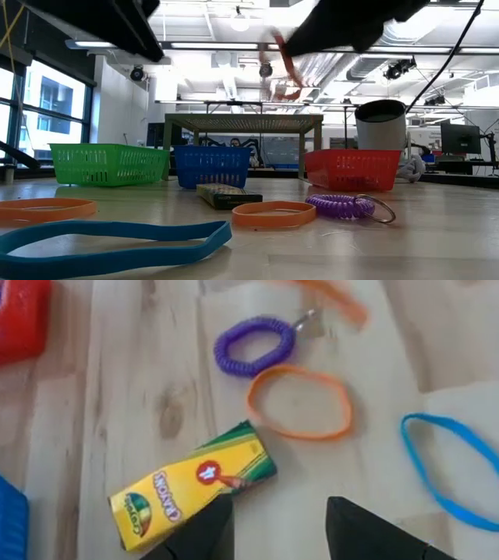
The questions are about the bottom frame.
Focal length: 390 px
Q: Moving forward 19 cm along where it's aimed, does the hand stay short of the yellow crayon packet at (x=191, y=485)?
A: no
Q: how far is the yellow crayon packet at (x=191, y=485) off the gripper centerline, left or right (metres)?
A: 0.041 m left.
